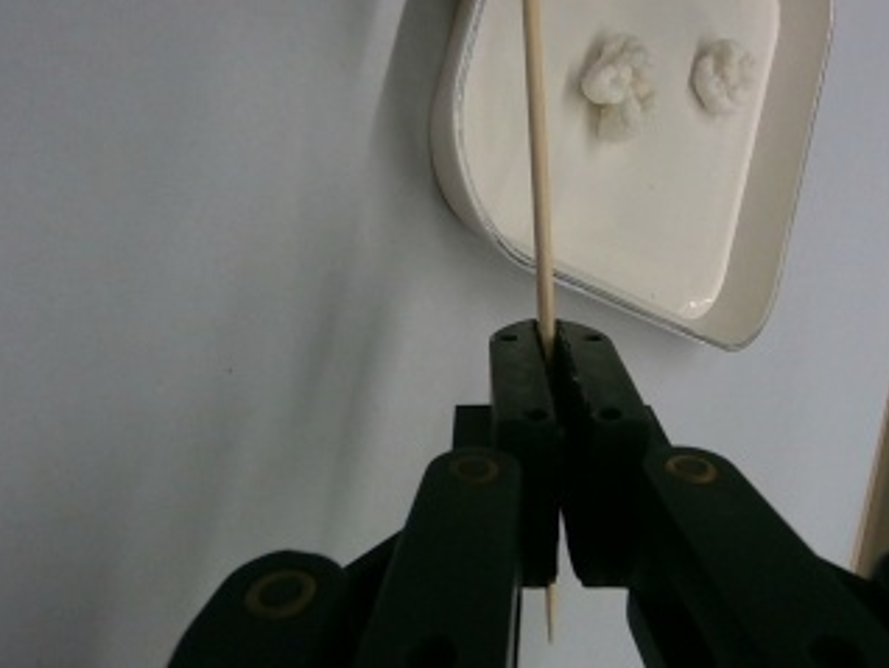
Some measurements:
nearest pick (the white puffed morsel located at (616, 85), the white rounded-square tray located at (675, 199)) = the white puffed morsel
